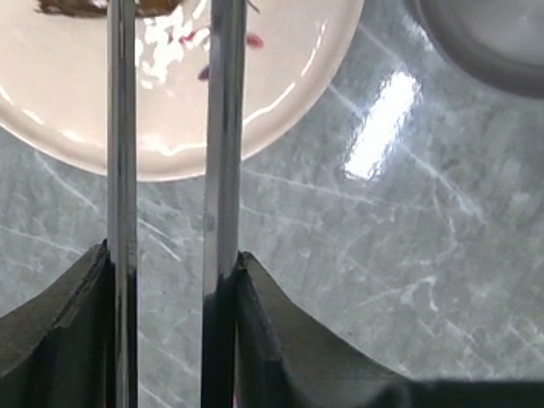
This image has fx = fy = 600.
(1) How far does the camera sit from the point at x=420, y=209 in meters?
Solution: 0.322 m
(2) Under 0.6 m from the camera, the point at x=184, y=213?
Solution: yes
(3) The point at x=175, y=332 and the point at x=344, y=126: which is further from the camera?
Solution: the point at x=175, y=332
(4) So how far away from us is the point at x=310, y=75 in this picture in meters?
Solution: 0.278 m
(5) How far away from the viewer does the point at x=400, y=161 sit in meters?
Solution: 0.309 m
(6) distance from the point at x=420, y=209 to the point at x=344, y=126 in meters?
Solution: 0.062 m
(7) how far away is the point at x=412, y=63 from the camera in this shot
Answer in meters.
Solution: 0.284 m
